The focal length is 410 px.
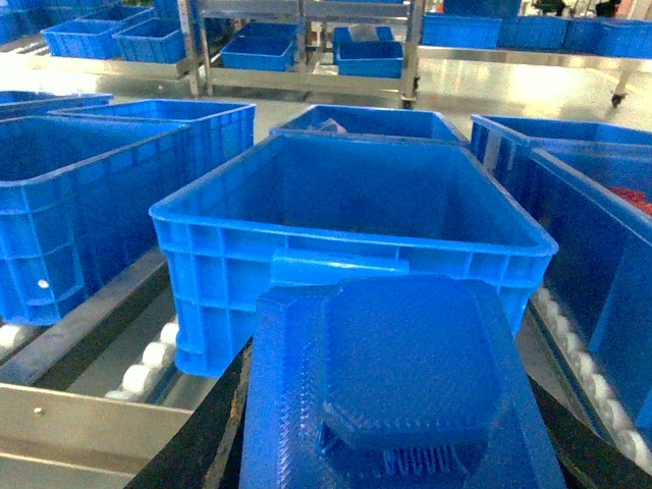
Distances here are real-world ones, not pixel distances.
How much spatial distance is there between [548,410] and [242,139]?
3.531 feet

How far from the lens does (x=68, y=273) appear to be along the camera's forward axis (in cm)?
44.2

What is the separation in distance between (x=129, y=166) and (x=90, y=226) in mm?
118

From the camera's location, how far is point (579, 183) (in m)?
0.487

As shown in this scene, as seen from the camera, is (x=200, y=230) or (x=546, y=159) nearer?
(x=200, y=230)

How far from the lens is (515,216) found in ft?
1.205

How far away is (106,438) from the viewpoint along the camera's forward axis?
352 millimetres

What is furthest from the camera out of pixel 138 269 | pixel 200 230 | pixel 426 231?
pixel 426 231

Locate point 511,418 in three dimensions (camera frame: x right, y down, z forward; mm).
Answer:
(27, 25, 62)

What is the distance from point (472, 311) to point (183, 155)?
738mm

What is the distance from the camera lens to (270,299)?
7.3cm

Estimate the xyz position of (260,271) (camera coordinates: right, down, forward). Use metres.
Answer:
(-0.058, 0.013, 0.320)

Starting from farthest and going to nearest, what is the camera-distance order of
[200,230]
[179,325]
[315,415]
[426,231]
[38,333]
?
[426,231], [38,333], [179,325], [200,230], [315,415]

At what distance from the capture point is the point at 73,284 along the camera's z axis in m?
0.452

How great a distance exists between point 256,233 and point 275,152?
15.00 inches

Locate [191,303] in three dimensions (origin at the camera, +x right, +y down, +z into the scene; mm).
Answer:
(-121, 41, 348)

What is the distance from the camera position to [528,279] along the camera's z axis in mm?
306

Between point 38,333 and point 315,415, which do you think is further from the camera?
point 38,333

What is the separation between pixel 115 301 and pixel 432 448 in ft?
1.548

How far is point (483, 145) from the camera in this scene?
3.175 feet

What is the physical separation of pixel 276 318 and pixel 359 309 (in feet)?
0.046

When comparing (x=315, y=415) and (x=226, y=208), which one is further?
(x=226, y=208)

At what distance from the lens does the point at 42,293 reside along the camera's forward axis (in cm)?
42.5
